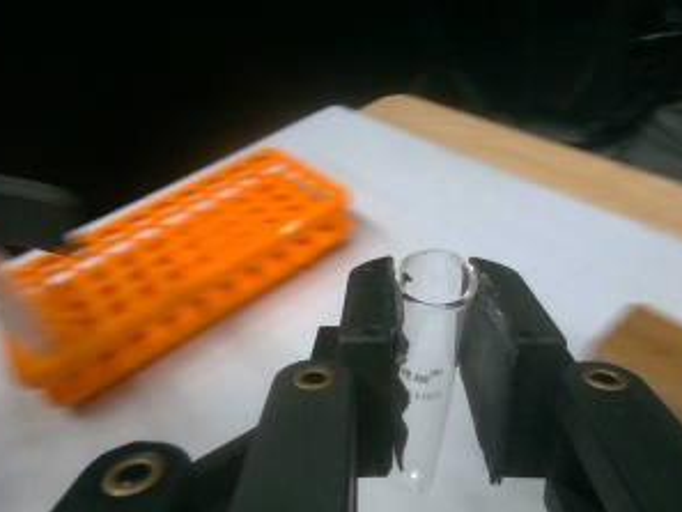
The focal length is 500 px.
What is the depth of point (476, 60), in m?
1.513
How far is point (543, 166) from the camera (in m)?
0.485
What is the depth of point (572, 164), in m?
0.480
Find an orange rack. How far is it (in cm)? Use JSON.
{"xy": [157, 272], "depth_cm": 33.5}
